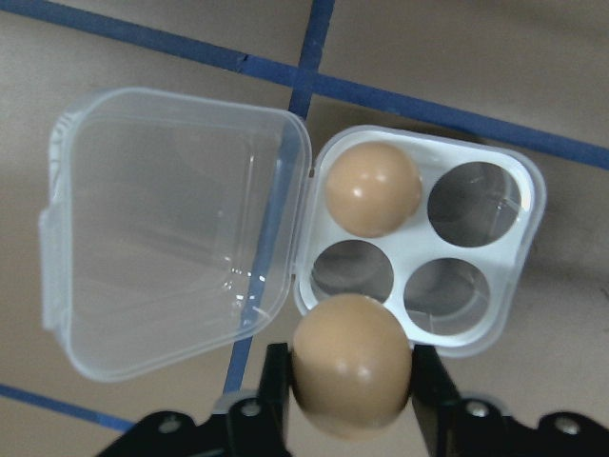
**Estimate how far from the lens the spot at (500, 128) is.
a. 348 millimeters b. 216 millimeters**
b

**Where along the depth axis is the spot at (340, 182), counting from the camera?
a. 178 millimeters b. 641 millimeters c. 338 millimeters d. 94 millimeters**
a

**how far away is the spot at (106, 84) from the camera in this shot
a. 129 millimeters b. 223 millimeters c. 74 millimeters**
b

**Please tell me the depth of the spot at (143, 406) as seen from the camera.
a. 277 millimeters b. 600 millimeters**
a

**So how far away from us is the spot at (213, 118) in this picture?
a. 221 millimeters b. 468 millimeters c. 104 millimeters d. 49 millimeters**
a

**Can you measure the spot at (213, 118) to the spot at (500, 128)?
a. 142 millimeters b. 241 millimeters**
a

